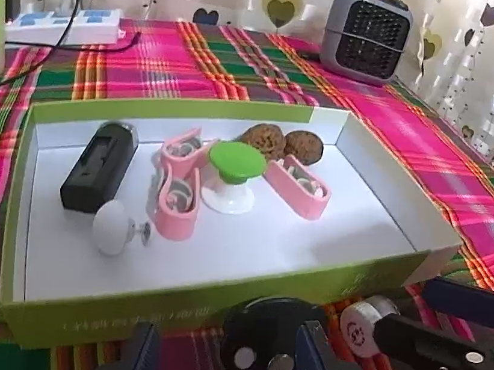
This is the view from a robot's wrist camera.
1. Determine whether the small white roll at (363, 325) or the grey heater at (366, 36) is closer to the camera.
The small white roll
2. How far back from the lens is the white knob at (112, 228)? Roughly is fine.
0.16 metres
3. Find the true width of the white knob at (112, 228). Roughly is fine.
0.02 metres
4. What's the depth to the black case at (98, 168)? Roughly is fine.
0.19 metres
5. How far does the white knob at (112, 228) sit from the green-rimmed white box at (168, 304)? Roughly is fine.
0.05 metres
